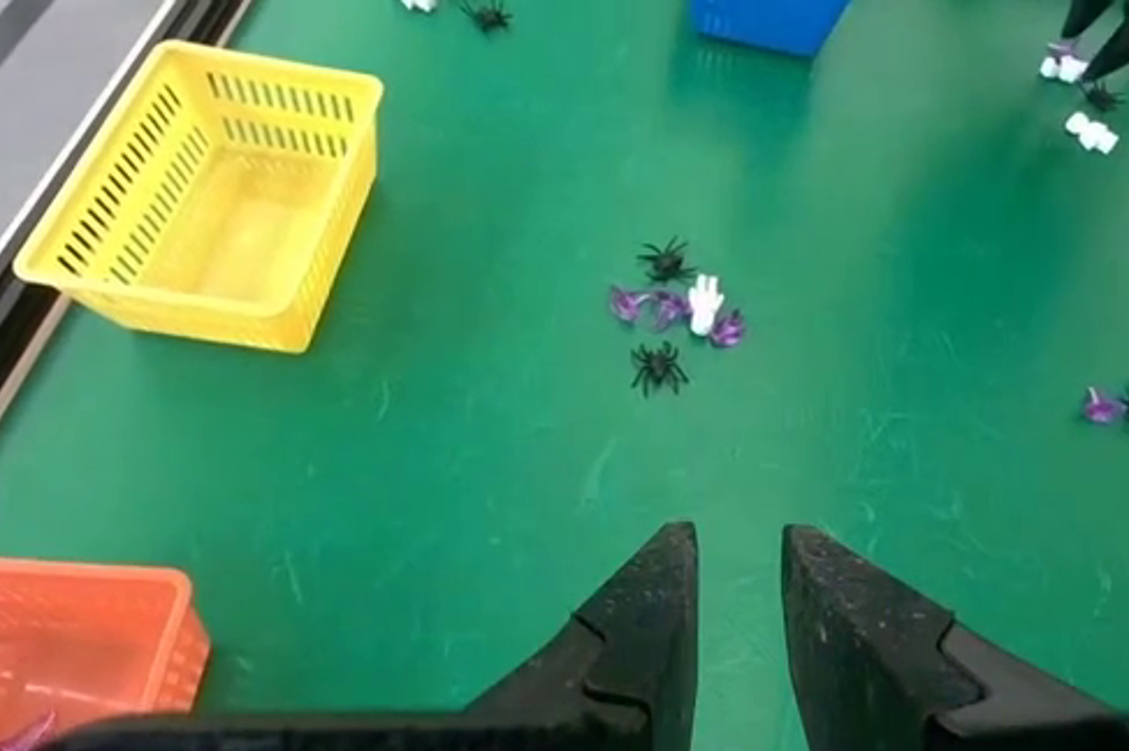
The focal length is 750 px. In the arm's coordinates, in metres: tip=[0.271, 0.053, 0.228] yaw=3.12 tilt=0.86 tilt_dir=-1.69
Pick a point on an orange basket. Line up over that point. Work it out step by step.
Orange basket: pixel (68, 640)
Spot straight below the gripper: (636, 741)
Error right in the picture ~ -0.230 m
Error up in the picture ~ 0.032 m
Picture right, in the arm's axes = (cos(yaw), sin(yaw)) = (cos(3.12), sin(3.12)) = (-1.000, 0.022)
Picture up, in the arm's axes = (-sin(yaw), cos(yaw)) = (-0.022, -1.000)
Move = error right * picture right + error up * picture up = -0.230 * (-1.000, 0.022) + 0.032 * (-0.022, -1.000) = (0.229, -0.037) m
Target = tip + move = (0.271, 0.053) + (0.229, -0.037) = (0.500, 0.016) m
Distance to move = sqrt(0.229**2 + (-0.037)**2) = 0.232 m
Already lined up (within 0.02 m)? 0.232 >= 0.02, so no
